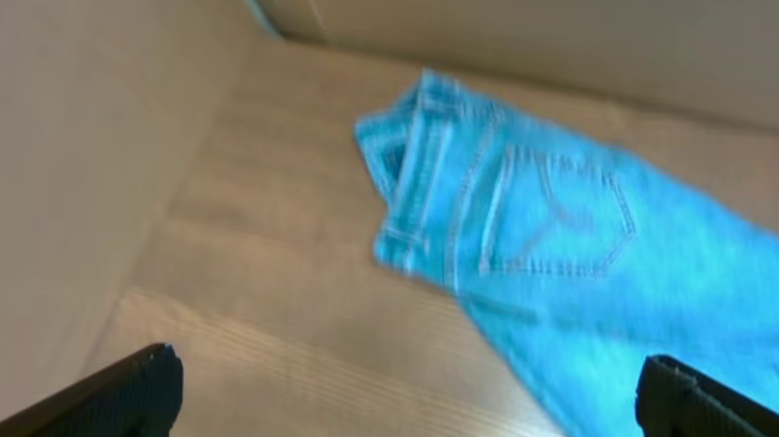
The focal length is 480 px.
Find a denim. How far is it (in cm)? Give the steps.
Pixel: (600, 267)
Endpoints: (549, 413), (674, 179)
Size in the image = sqrt((674 - 549)^2 + (413 - 179)^2) = 265 px
True size ≈ 27.9 cm
Distance = focal length * true size / size in the image = 480 * 27.9 / 265 = 50.5 cm
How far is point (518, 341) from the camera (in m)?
0.483
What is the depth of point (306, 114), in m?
0.624
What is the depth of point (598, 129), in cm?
56.0
